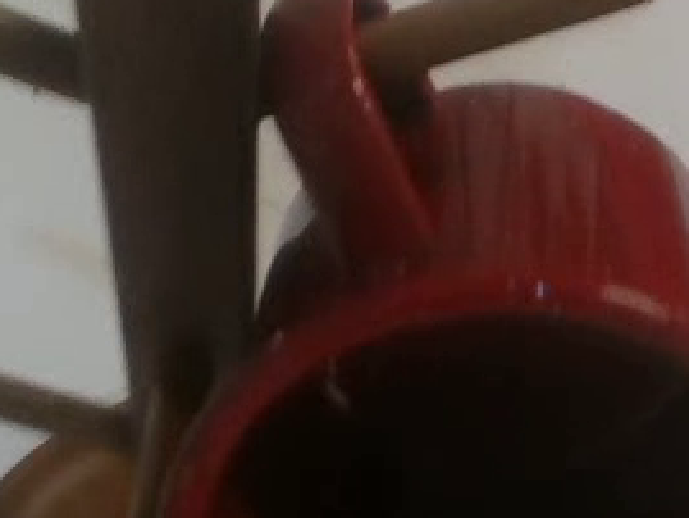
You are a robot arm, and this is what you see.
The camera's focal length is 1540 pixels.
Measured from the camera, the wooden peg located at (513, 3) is 8.4 in away.
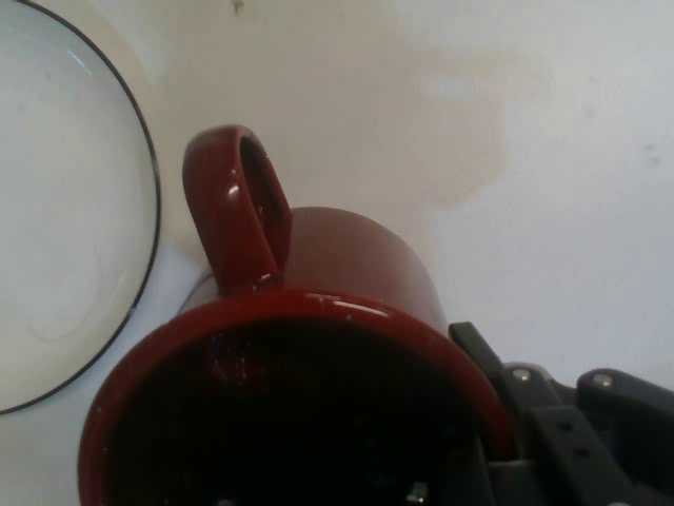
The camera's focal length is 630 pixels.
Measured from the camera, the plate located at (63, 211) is 11.7 in away.
